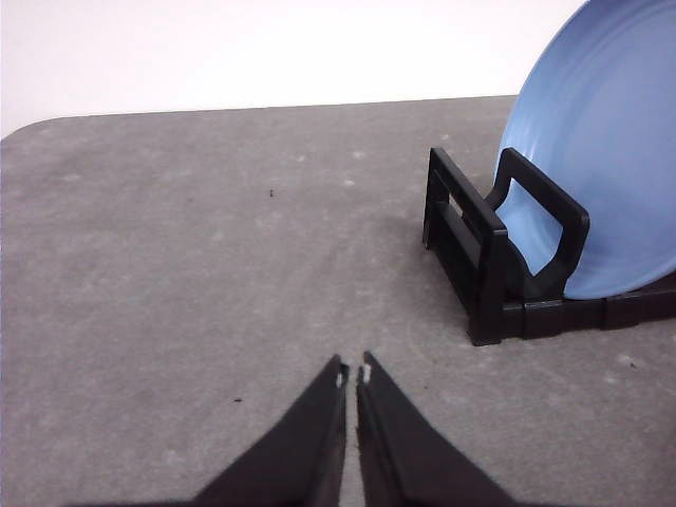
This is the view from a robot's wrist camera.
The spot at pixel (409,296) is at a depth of 0.326 metres.
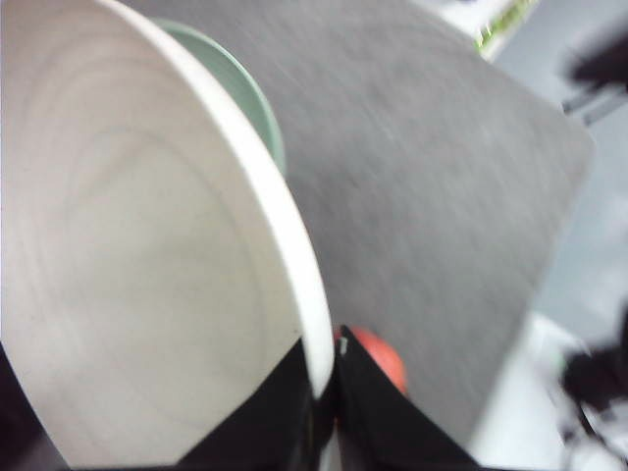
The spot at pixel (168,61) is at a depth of 0.121 metres.
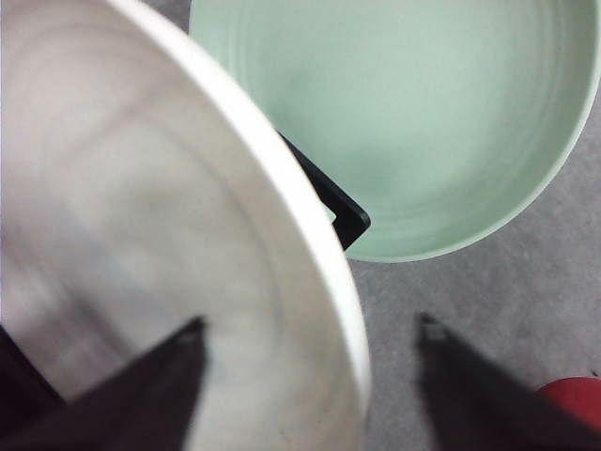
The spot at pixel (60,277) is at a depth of 0.209 metres.
